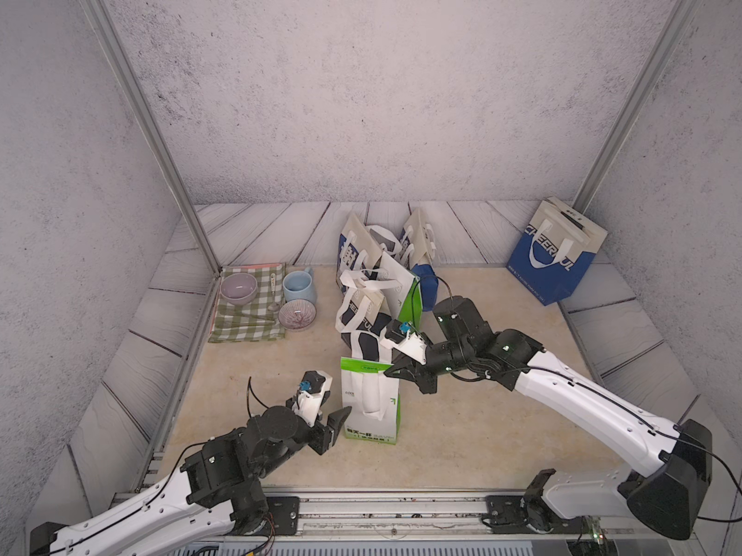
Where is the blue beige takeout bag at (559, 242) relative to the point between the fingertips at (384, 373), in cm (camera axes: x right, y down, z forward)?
51.5, -30.5, 29.5
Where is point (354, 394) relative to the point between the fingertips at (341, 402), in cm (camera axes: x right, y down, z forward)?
2.7, -1.7, 0.0
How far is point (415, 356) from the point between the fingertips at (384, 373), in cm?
10.6
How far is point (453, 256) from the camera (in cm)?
124.4
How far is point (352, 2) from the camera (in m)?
0.718
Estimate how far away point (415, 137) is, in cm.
93.6
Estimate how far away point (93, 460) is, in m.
0.708
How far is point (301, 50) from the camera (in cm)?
78.5
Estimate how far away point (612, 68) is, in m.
0.808
